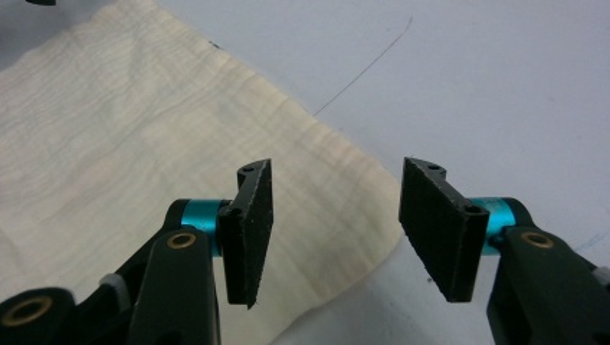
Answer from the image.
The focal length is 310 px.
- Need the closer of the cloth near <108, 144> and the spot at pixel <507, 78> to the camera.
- The spot at pixel <507, 78>.
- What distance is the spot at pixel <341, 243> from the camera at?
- About 5.3 in.
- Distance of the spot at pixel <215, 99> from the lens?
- About 7.5 in.
